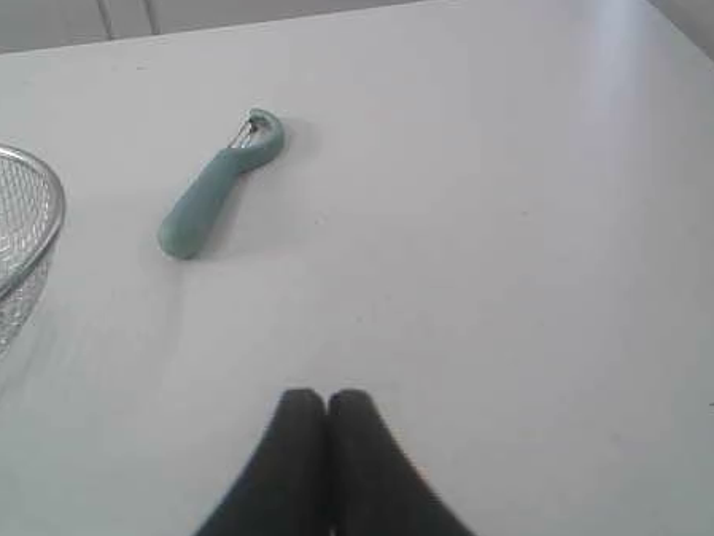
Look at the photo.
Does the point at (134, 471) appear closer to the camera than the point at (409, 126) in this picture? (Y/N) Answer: Y.
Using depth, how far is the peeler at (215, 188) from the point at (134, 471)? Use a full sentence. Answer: Taking depth into account, the peeler at (215, 188) and the point at (134, 471) are 19.1 centimeters apart.
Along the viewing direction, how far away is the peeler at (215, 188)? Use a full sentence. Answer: Looking through the camera, the peeler at (215, 188) is about 46.0 centimeters away.
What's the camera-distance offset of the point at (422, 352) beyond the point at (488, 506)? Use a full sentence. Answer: The range offset of the point at (422, 352) beyond the point at (488, 506) is 6.4 centimeters.
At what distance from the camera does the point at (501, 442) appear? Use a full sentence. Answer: The camera sees the point at (501, 442) at a depth of 31.7 centimeters.
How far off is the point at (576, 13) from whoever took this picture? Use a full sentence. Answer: From the lens, the point at (576, 13) is about 65.5 centimeters away.
